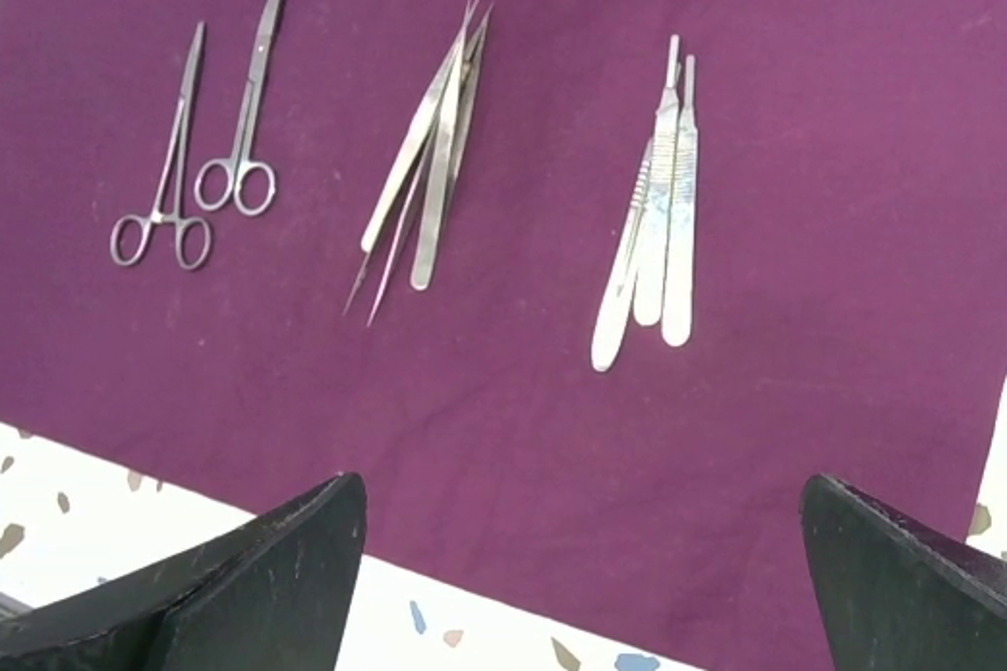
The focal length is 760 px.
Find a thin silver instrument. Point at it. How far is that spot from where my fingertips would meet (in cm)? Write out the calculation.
Where the fingertips would meet: pixel (582, 494), depth ~ 14.9 cm
Thin silver instrument: pixel (679, 275), depth ~ 31.6 cm
Forward = object depth - fingertip depth = 31.6 - 14.9 = 16.7 cm
Right of the fingertips ~ 3.9 cm
Down from the fingertips ~ -7.1 cm
Straight-line distance = sqrt(forward**2 + right**2 + down**2) = sqrt(16.7**2 + 3.9**2 + (-7.1)**2) = 18.6 cm
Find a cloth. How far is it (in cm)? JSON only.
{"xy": [886, 70], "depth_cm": 29.8}
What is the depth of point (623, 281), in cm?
32.4
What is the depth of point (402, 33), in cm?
37.4
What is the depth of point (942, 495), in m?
0.276
